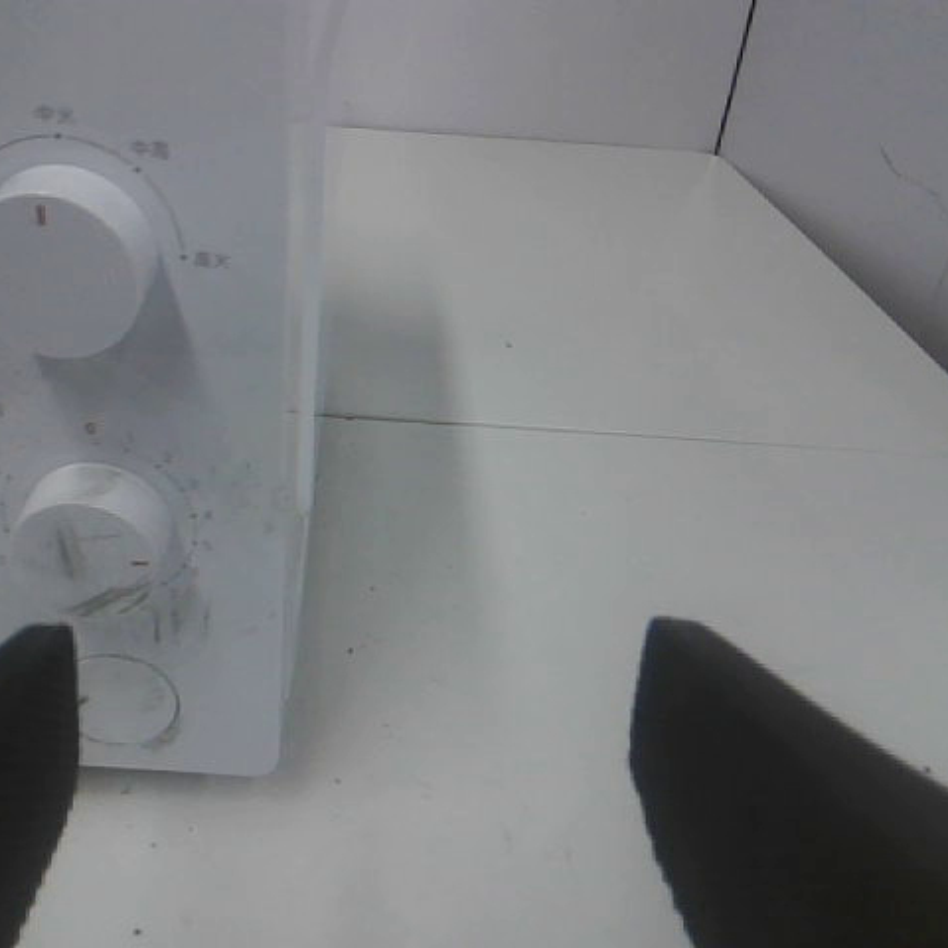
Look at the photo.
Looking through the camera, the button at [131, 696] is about 11.2 in away.
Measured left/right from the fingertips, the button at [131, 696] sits 2.4 in left.
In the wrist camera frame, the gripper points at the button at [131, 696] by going down.
